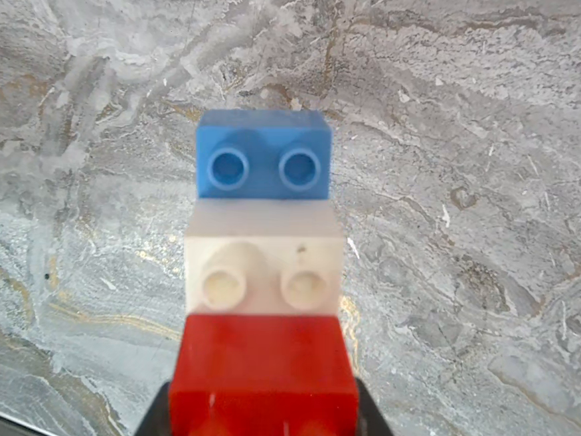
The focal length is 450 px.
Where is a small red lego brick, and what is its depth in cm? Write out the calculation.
Location: (261, 386)
Edges: (172, 434), (354, 434)
Size in pixels = 354 - 172 = 182 px
True size ≈ 3.1 cm
Depth = focal length × true size / size in pixels = 450 × 3.1 / 182 = 7.7 cm
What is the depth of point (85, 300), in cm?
29.7
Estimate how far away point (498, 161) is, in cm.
24.7
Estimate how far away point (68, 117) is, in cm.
27.4
